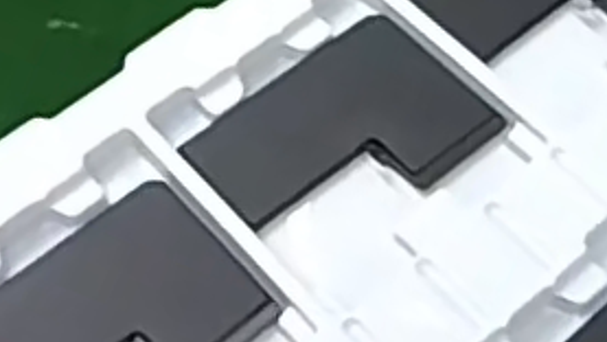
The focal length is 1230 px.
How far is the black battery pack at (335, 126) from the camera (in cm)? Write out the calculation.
Endpoints: (235, 211), (443, 66)
Actual span ≈ 8.6 cm
Apparent span = √((443 − 235)² + (211 − 66)²) = 254 px
Distance from the camera = focal length × actual span ÷ apparent span = 1230 × 8.6 ÷ 254 = 41.6 cm
